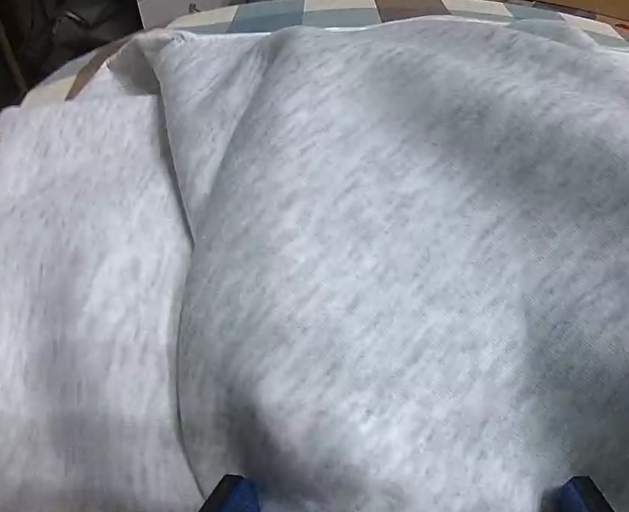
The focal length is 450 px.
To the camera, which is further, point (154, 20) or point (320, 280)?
point (154, 20)

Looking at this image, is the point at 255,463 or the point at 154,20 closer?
the point at 255,463

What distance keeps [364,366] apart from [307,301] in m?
0.022

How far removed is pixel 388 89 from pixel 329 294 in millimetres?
77

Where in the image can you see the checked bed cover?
(333,9)

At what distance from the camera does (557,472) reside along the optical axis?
0.095 m

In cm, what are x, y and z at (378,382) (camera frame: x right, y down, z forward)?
(1.5, 3.0, 10.3)

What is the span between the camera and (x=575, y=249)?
0.112m

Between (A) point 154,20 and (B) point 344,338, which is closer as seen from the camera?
(B) point 344,338

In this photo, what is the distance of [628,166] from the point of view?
0.112 meters

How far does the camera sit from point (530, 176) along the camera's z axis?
0.123m

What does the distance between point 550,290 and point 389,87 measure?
3.40 inches

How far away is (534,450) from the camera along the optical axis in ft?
0.319

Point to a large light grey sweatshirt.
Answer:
(407, 305)

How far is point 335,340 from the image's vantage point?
10.9 cm

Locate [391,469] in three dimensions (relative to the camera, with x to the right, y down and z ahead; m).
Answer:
(0.016, 0.047, 0.091)

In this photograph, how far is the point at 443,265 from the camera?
0.389 feet

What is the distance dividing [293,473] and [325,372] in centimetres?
2.6

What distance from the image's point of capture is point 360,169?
5.30 inches
